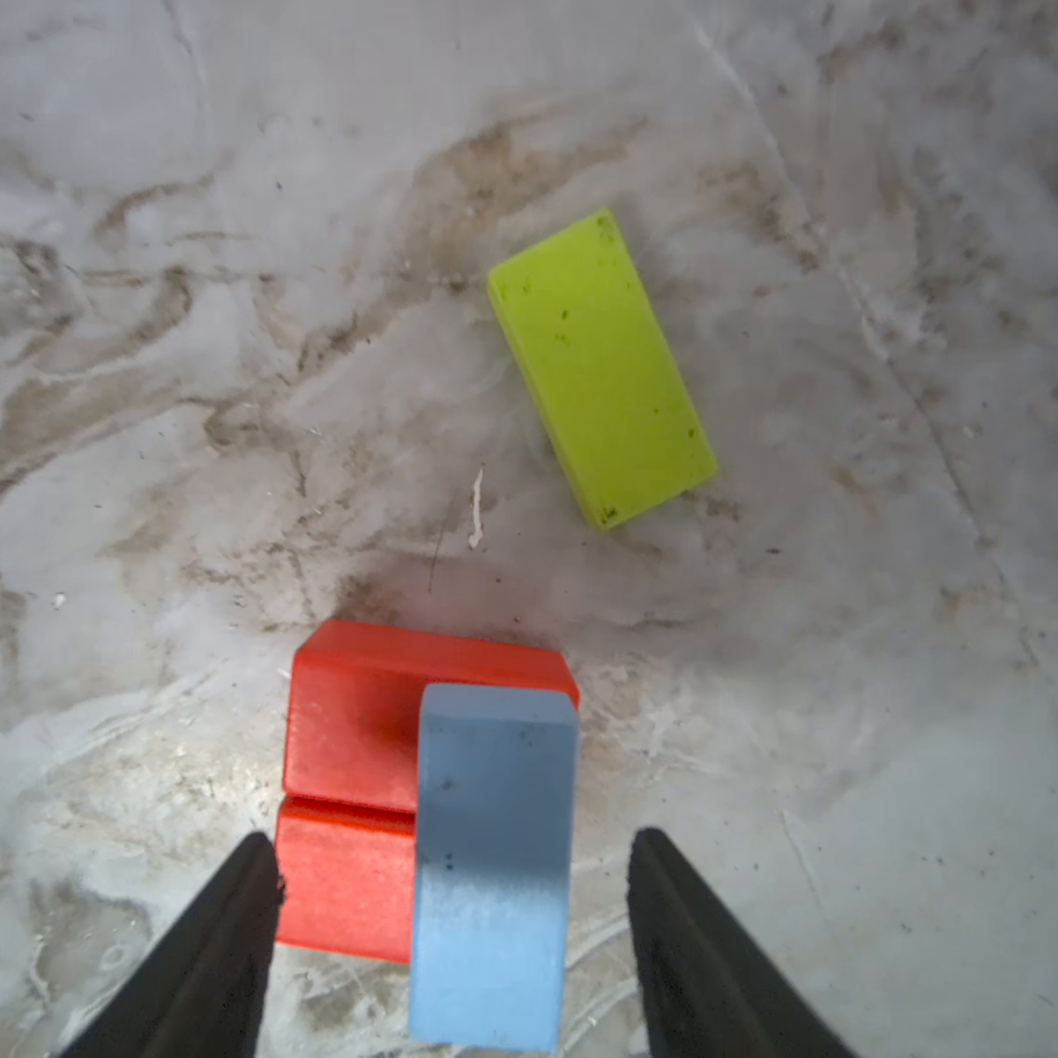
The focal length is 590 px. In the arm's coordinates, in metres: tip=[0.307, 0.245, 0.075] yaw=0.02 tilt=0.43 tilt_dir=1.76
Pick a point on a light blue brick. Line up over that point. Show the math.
Light blue brick: pixel (492, 853)
Spot straight below the gripper: (454, 818)
Gap right in the picture ≈ 0.007 m
Gap up in the picture ≈ -0.006 m
Picture right, in the arm's axes = (cos(yaw), sin(yaw)) = (cos(0.02), sin(0.02)) = (1.000, 0.020)
Picture up, in the arm's axes = (-sin(yaw), cos(yaw)) = (-0.020, 1.000)
Move = gap right × picture right + gap up × picture up = 0.007 × (1.000, 0.020) + (-0.006) × (-0.020, 1.000) = (0.007, -0.006) m
Target = tip + move = (0.307, 0.245) + (0.007, -0.006) = (0.314, 0.239) m
Distance to move = √(0.007² + (-0.006)²) = 0.009 m
Lined up to begin with (within 0.02 m)? 0.009 < 0.02, so yes
